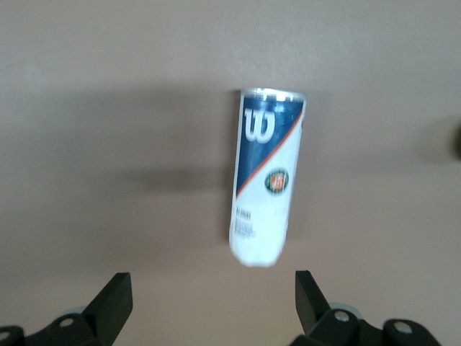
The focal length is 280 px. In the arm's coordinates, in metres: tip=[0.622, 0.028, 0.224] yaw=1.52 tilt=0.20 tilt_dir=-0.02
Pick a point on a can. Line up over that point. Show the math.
Can: at (266, 181)
Going straight down, the gripper lands at: (221, 166)
Error right in the picture: about 0.052 m
Error up in the picture: about 0.003 m
Picture right, in the arm's axes = (cos(yaw), sin(yaw)) = (cos(1.52), sin(1.52)) = (0.051, 0.999)
Picture up, in the arm's axes = (-sin(yaw), cos(yaw)) = (-0.999, 0.051)
Move = error right * picture right + error up * picture up = 0.052 * (0.051, 0.999) + 0.003 * (-0.999, 0.051) = (0.000, 0.052) m
Target = tip + move = (0.622, 0.028) + (0.000, 0.052) = (0.622, 0.080) m
Length of the move = sqrt(0.000^2 + 0.052^2) = 0.052 m
Lined up before moving (within 0.02 m)? 0.052 >= 0.02, so no
